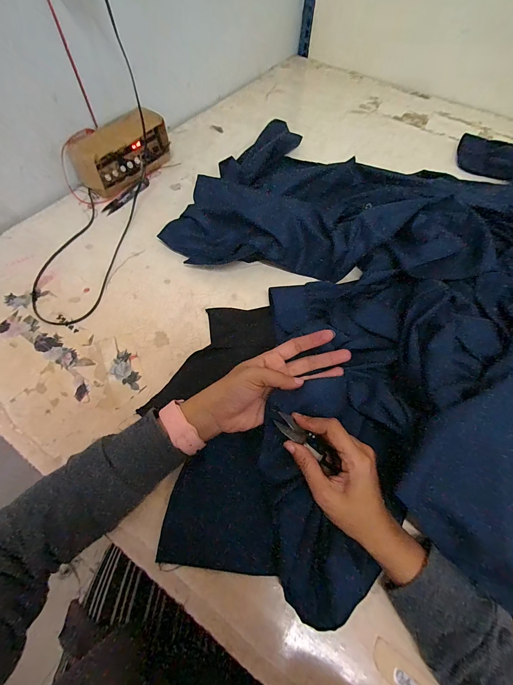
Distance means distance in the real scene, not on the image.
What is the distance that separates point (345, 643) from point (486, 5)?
1.225 meters

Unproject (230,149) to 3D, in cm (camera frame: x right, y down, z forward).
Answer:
(-5.8, -43.0, 64.7)

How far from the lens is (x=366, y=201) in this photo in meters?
0.474

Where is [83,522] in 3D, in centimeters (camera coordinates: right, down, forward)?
(-17.2, 17.8, 28.8)

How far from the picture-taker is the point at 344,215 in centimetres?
47.0

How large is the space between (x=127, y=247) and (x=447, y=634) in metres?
0.612

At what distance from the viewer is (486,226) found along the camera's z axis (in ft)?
1.449

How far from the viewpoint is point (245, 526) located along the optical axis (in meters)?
0.308

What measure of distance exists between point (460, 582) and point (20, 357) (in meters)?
0.561

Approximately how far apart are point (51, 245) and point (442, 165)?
0.790 m

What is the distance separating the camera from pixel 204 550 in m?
0.303

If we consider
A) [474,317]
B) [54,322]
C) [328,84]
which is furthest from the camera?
[328,84]

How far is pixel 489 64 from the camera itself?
72.6cm

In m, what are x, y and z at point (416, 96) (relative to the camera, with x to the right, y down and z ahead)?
(0.433, -0.666, 0.786)

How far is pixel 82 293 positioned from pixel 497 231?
25.27 inches

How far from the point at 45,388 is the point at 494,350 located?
57.5cm

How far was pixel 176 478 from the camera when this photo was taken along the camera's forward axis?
1.081ft

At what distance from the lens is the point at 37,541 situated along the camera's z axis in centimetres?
26.1

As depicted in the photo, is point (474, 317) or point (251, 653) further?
point (474, 317)

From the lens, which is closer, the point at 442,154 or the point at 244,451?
the point at 244,451

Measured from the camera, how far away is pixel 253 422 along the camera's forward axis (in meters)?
0.314

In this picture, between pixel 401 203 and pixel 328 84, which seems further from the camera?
pixel 328 84

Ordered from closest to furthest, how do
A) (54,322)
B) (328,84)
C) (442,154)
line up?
(54,322), (442,154), (328,84)
